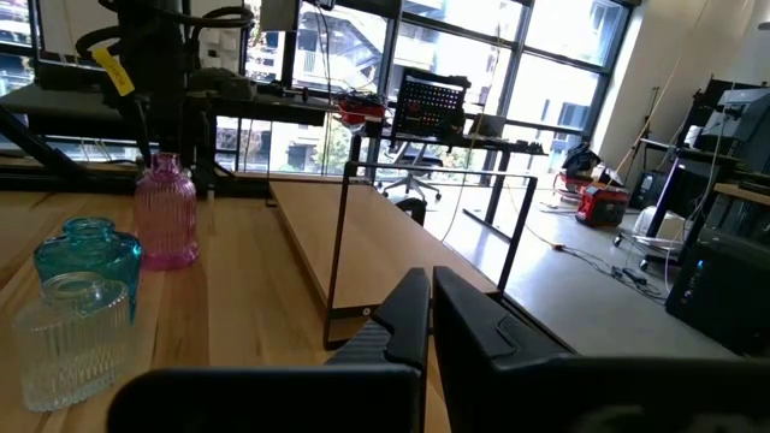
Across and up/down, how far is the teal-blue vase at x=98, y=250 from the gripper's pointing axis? 246 millimetres to the left and 78 millimetres down
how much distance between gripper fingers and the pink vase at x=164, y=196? 407 millimetres
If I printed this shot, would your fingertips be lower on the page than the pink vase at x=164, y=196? yes
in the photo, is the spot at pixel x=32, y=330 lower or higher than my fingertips lower
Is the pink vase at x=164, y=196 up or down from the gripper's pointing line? down
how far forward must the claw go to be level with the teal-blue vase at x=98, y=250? 183 millimetres
